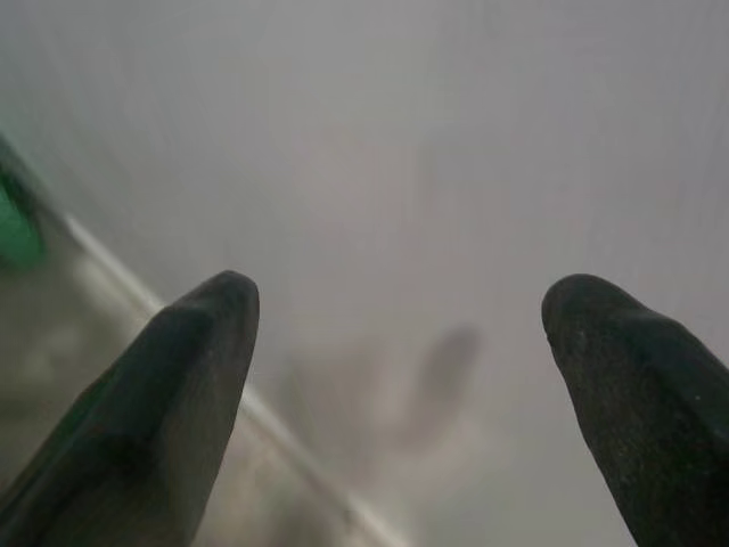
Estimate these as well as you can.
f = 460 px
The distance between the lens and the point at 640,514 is 7.1 cm.
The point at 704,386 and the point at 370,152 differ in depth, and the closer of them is the point at 704,386.
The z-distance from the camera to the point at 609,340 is 7.5 cm.
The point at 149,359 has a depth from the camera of 6.5 cm.
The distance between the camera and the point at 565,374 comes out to 9.4 cm.
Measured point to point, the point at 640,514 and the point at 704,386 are 2.5 cm apart.
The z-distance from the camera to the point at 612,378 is 7.6 cm.
